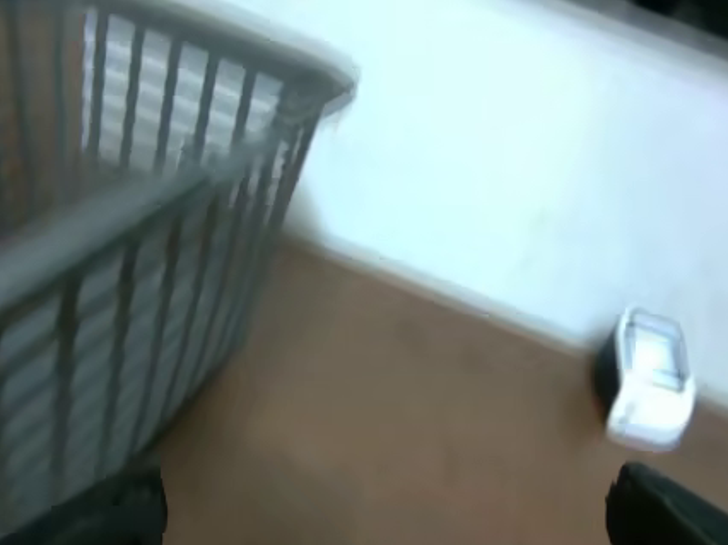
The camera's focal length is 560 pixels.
**Across and up/down, how far is the basket located at (16, 291) from where the TCP is pointing in meters? Return JSON. Count right and down as positive.**
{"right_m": -0.103, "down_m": -0.005}

**If we only count the gripper's forward direction, how far is the basket located at (16, 291) from the fingertips in meters? Return JSON.**
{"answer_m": 0.069}

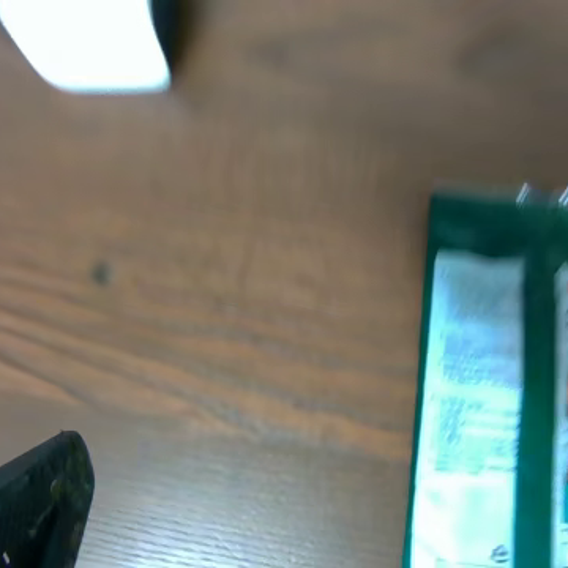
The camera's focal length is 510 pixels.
**If we only count the gripper's forward direction, how far is the green tea packet located at (551, 325) from the fingertips in meters? Return JSON.**
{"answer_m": 0.171}

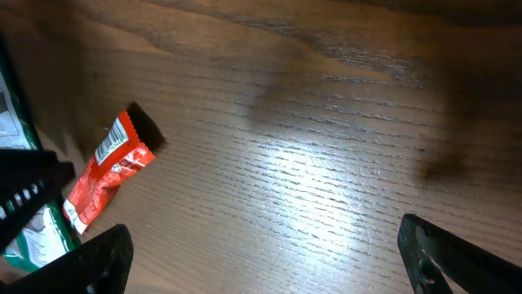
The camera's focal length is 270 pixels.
**If we only count the gripper's forward direction, how far is the white barcode located at (117, 138) from the fingertips in meters? Return JSON.**
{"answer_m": 0.078}

